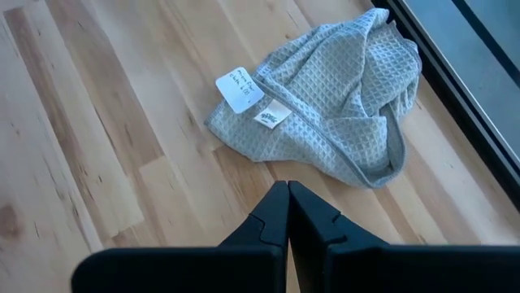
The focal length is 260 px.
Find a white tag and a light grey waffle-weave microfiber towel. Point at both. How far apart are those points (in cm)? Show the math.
White tag: pixel (240, 92), depth ≈ 27.6 cm
Light grey waffle-weave microfiber towel: pixel (340, 74), depth ≈ 29.2 cm
Offset across the image ≈ 11.1 cm
Depth offset = 29.2 - 27.6 = 1.6 cm
Total distance = √(offset across the image² + depth offset²) = √(11.1² + 1.6²) = 11.2 cm
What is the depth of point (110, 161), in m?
0.27
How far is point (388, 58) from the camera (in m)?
0.29
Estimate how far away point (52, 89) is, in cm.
27.8
